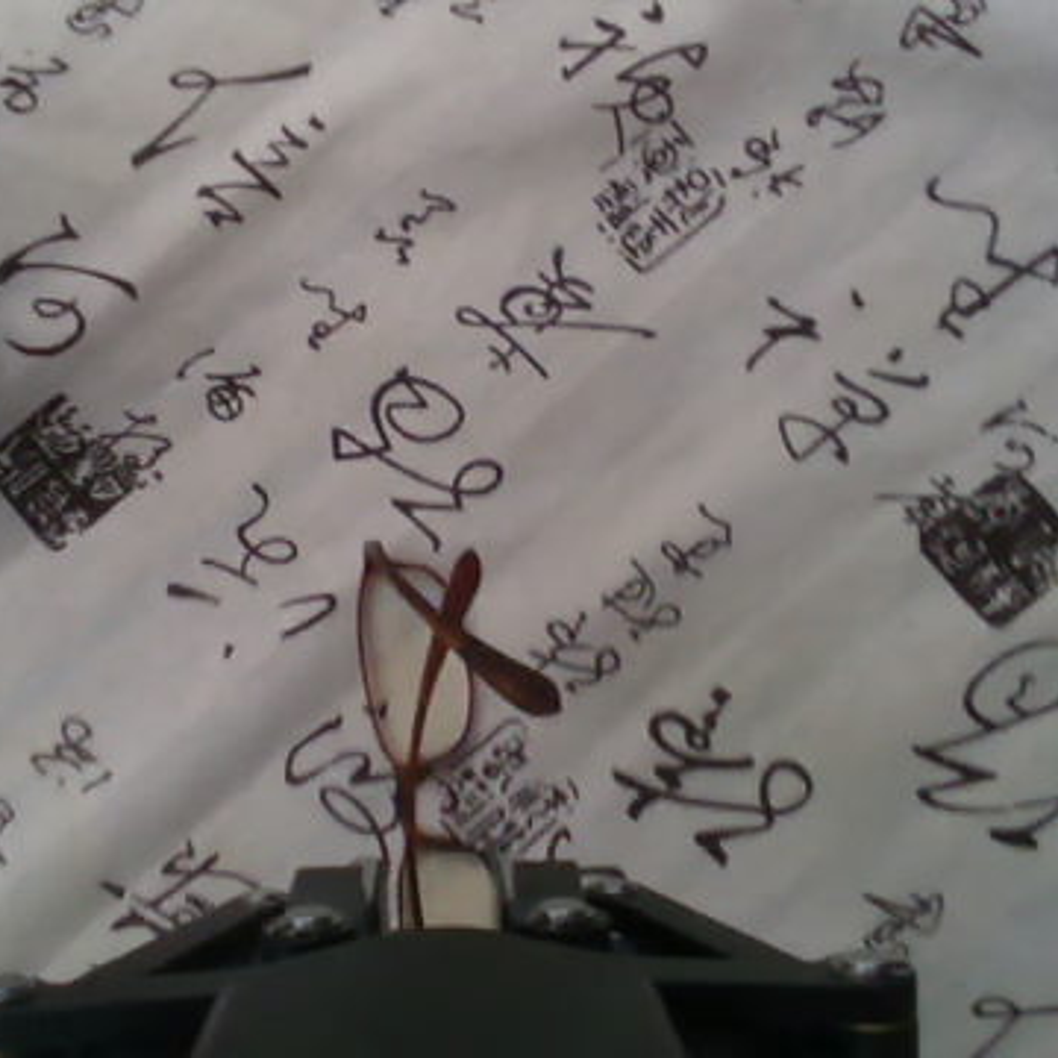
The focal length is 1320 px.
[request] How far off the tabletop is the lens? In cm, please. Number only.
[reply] 33.1
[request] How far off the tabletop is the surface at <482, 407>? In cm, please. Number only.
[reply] 0.0
